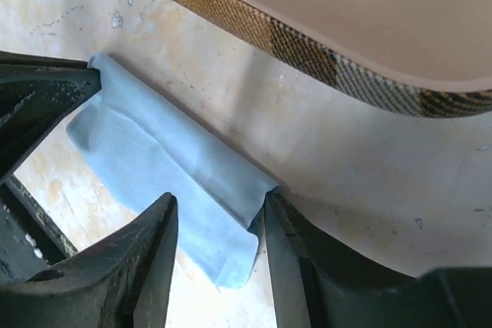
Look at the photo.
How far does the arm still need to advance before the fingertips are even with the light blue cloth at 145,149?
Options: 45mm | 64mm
45mm
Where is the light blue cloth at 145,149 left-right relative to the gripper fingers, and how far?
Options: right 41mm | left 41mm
left 41mm
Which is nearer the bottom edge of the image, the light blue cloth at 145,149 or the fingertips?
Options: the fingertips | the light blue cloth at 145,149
the fingertips
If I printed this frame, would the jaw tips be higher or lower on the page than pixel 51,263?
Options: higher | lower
higher
